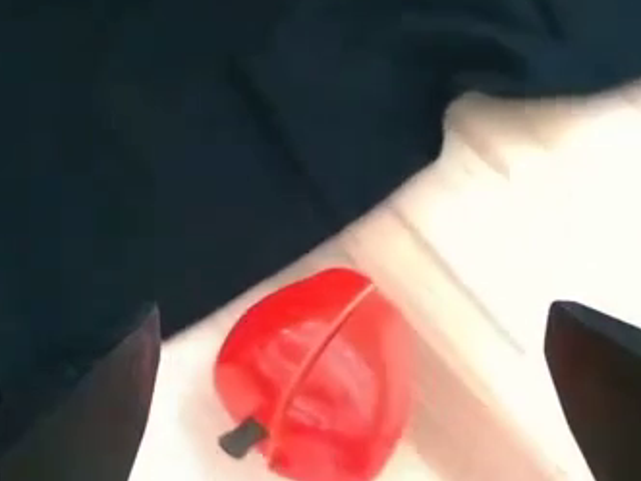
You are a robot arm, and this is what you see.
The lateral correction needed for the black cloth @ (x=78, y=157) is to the left.
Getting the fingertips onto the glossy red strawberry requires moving 1 cm left, 4 cm down and 4 cm forward.
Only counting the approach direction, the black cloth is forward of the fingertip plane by 12 cm.
